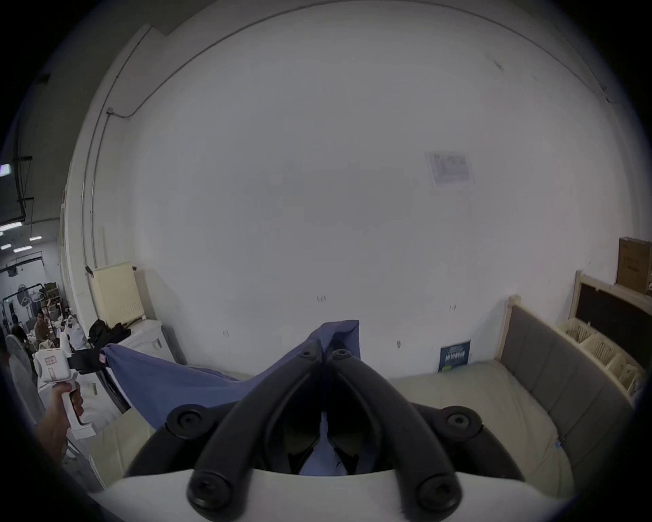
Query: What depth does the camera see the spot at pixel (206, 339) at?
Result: Roughly 44.3 inches
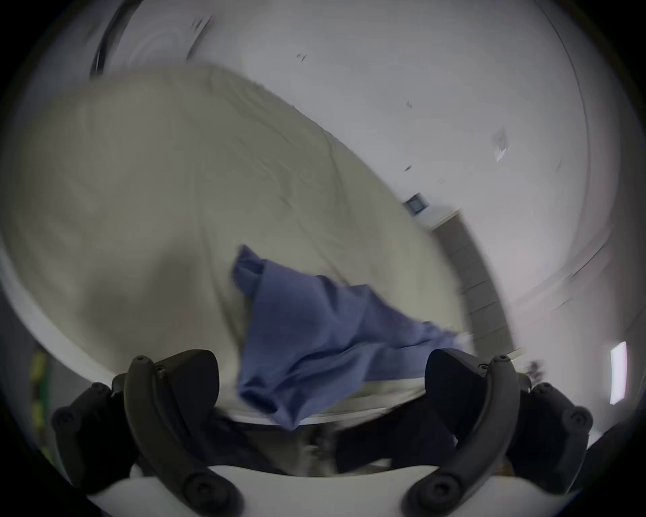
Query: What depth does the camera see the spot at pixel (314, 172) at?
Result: Roughly 15.5 inches
